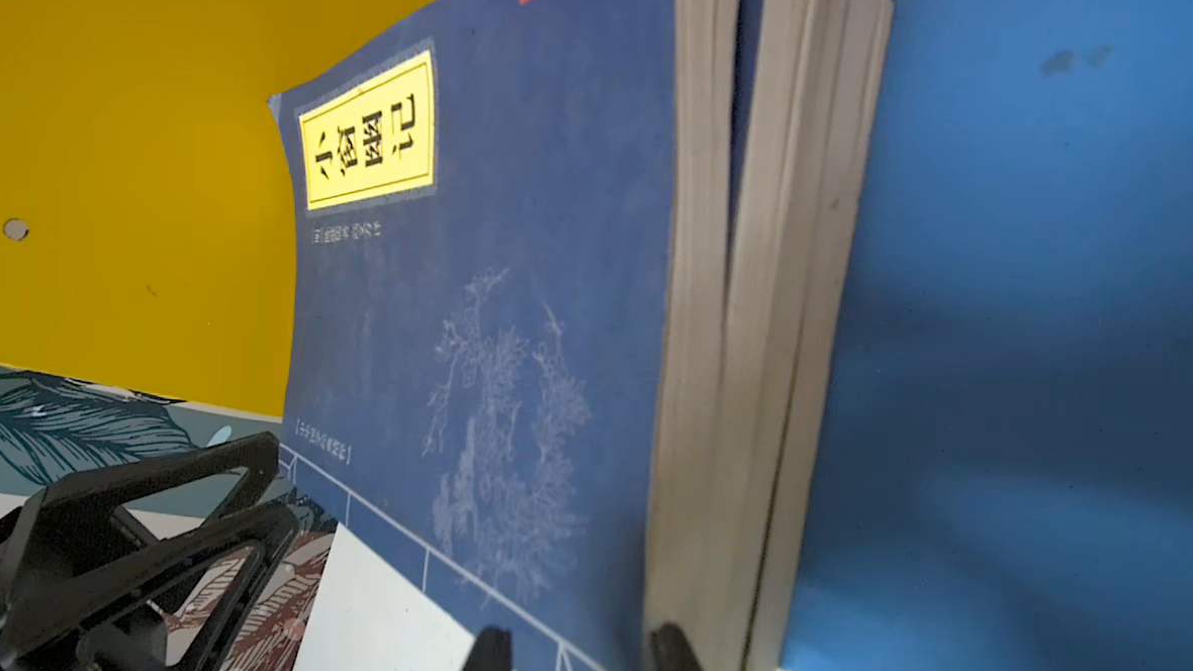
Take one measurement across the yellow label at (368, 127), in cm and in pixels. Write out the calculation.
Real size: about 3.3 cm
Opposite edges: (359, 85), (383, 195)
Apparent size = sqrt((383 - 359)^2 + (195 - 85)^2) = 113 px
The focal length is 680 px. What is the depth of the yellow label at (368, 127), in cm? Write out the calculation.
Depth = focal length * real size / apparent size = 680 * 3.3 / 113 = 19.9 cm
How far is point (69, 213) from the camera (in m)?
0.205
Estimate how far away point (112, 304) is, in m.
0.213
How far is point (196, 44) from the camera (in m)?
0.225
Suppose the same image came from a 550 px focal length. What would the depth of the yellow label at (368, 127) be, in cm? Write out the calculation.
Depth = focal length * real size / apparent size = 550 * 3.3 / 113 = 16.1 cm
